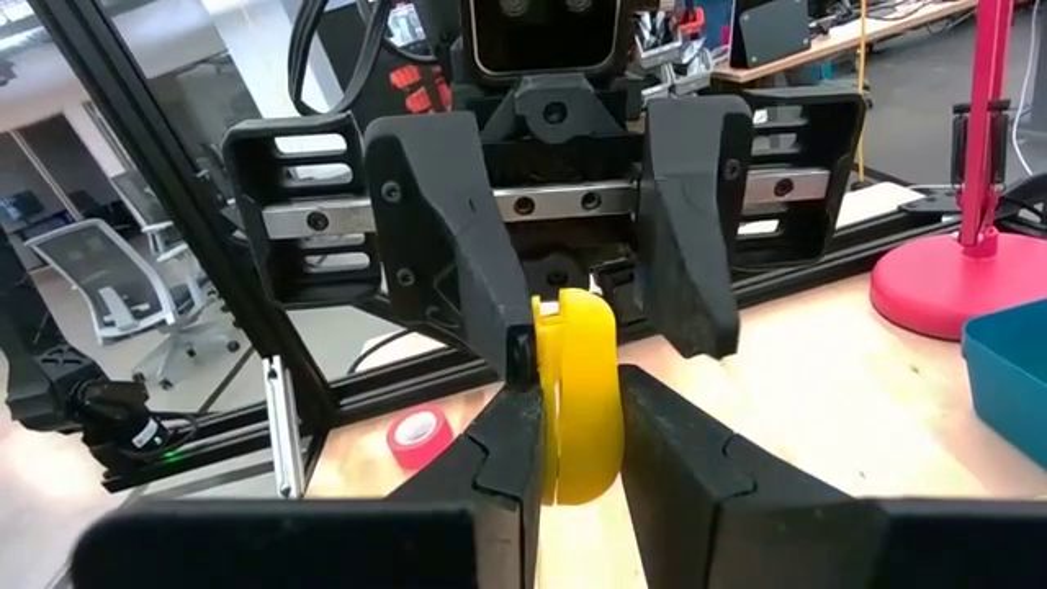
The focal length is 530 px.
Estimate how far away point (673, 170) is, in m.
0.131
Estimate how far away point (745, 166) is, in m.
0.143
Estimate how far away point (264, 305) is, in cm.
51.7
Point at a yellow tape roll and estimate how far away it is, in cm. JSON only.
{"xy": [573, 368], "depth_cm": 8.9}
